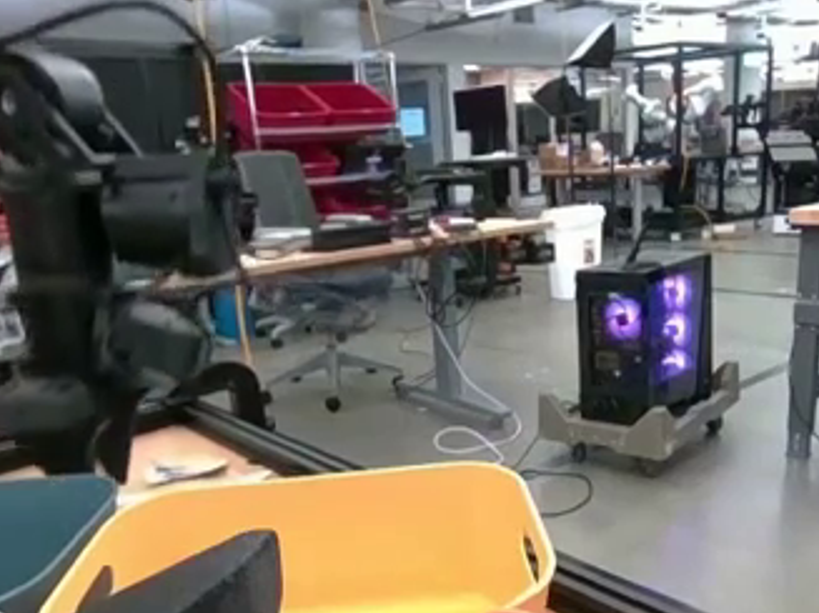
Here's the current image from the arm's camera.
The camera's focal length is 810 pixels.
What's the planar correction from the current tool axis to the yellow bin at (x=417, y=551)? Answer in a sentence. The gripper should go 4.5 centimetres to the left and 17.0 centimetres down.
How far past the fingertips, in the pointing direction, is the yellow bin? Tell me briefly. Approx. 29.4 centimetres.
